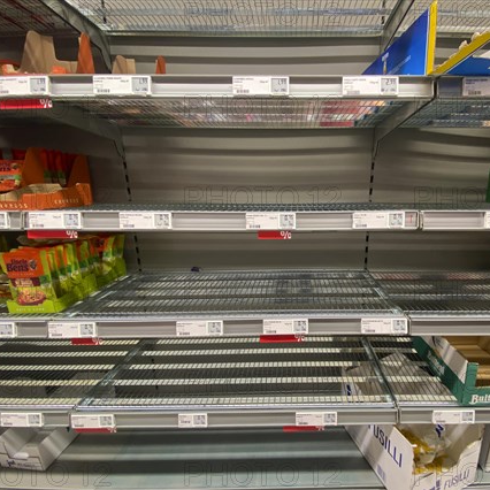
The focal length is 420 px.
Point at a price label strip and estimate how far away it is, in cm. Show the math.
Position in the image: (370, 85)
Opposite edges: (343, 86), (398, 85)
Size in pixels = sqrt((398 - 343)^2 + (86 - 85)^2) = 55 px
Actual size: about 11.7 cm
Depth = focal length * actual size / size in pixels = 420 * 11.7 / 55 = 89.3 cm
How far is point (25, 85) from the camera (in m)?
0.882
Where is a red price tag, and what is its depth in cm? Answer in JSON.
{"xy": [24, 104], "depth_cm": 91.5}
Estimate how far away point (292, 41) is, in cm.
125.7
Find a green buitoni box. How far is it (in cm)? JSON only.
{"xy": [487, 369], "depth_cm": 117.8}
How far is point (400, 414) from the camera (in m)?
1.016
